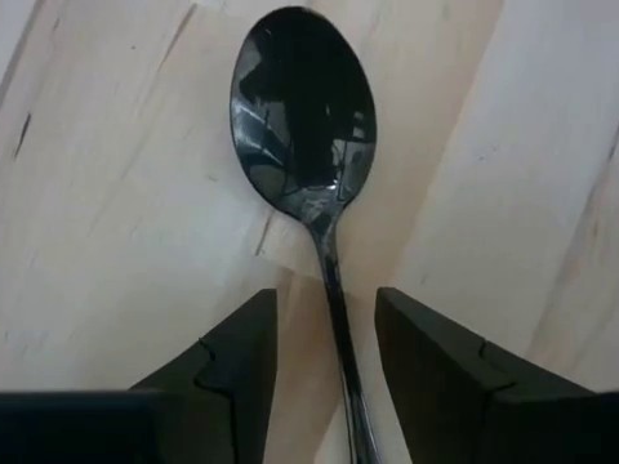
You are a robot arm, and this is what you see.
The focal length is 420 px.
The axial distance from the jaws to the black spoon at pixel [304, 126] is 0.6 inches.
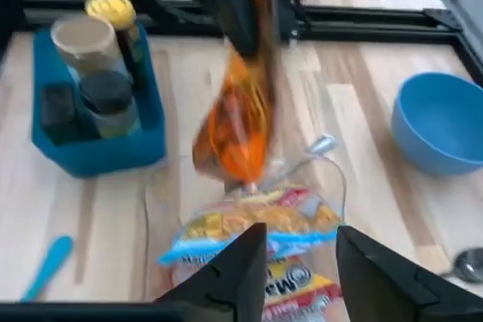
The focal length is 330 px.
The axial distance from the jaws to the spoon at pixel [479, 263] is 8.3 inches.
